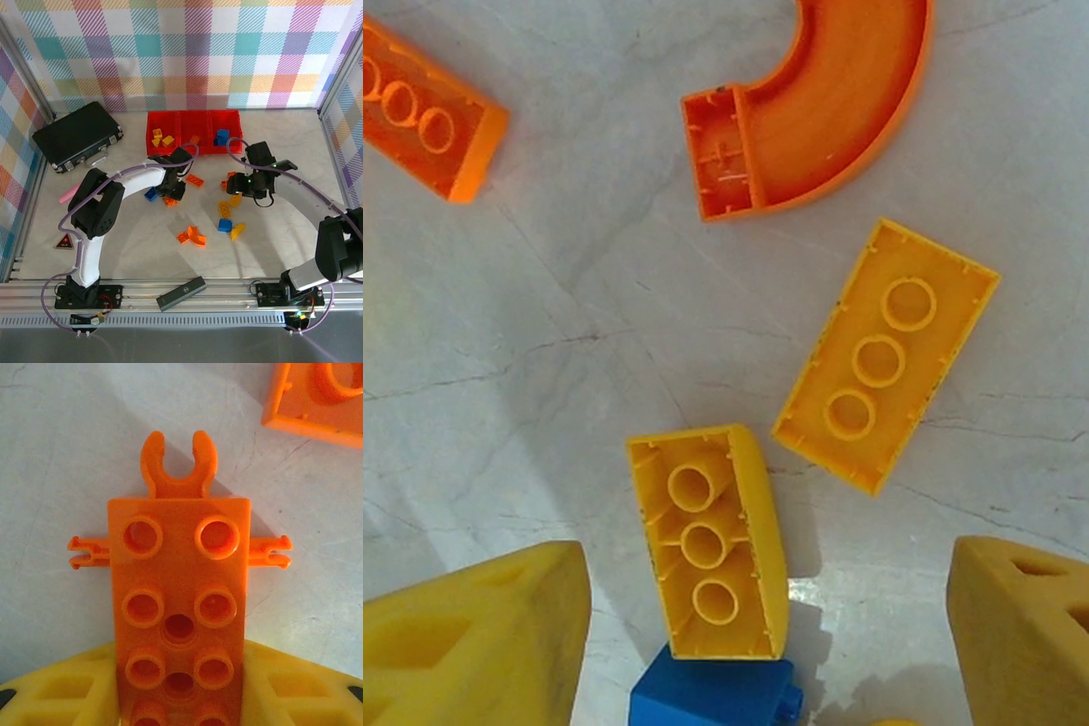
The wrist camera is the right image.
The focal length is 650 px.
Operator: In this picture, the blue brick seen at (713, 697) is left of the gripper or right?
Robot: left
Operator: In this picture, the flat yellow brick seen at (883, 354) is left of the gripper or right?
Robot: right
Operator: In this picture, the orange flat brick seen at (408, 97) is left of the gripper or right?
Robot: left
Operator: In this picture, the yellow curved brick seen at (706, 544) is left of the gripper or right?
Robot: left
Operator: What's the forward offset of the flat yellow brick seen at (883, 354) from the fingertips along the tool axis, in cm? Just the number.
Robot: 7.6
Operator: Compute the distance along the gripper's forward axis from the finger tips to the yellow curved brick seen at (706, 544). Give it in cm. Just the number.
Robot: 6.6
